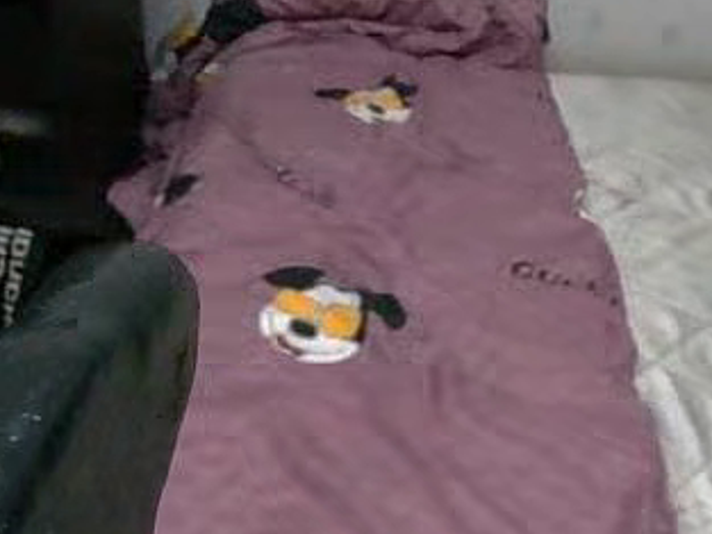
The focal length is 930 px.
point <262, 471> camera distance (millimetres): 617
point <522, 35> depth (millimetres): 1270
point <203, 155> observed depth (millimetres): 1018
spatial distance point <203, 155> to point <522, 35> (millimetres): 512
